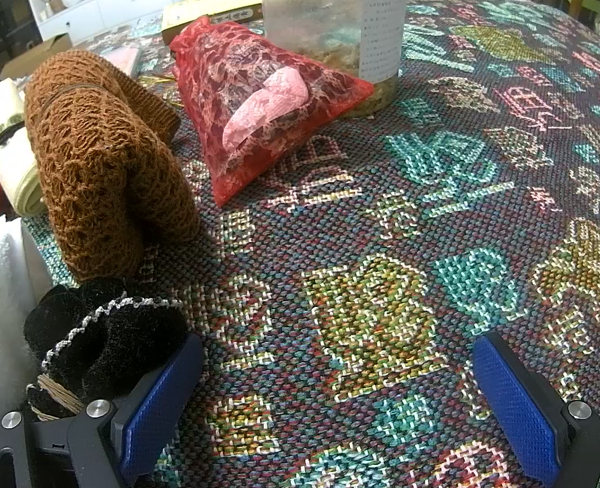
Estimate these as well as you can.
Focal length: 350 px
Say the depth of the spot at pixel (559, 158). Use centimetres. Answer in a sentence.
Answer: Along the camera's viewing axis, the spot at pixel (559, 158) is 15.6 cm out.
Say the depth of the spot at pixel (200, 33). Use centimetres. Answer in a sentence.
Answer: Along the camera's viewing axis, the spot at pixel (200, 33) is 16.6 cm out.
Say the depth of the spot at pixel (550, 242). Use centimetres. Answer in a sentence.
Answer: Along the camera's viewing axis, the spot at pixel (550, 242) is 12.0 cm out.
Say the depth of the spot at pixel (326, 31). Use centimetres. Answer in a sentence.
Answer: Along the camera's viewing axis, the spot at pixel (326, 31) is 14.7 cm out.
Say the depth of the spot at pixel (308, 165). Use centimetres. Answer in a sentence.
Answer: Along the camera's viewing axis, the spot at pixel (308, 165) is 16.3 cm out.
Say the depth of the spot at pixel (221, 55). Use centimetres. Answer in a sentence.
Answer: Along the camera's viewing axis, the spot at pixel (221, 55) is 14.8 cm out.
